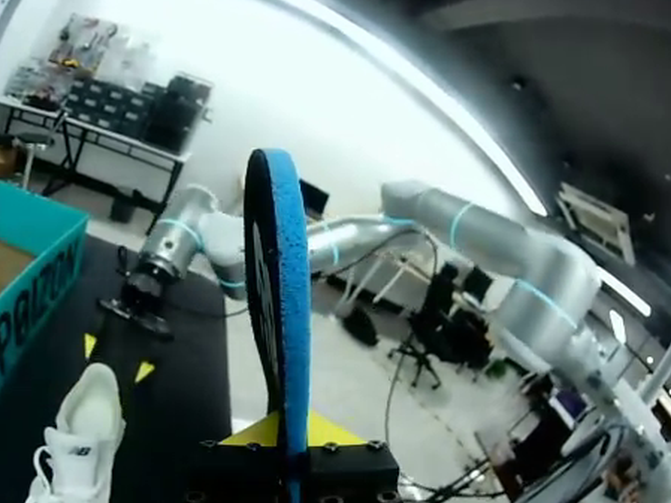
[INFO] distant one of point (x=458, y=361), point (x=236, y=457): point (x=458, y=361)
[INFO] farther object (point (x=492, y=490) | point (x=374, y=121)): point (x=374, y=121)
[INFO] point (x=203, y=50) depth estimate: 2.27 m
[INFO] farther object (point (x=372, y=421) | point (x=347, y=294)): point (x=347, y=294)
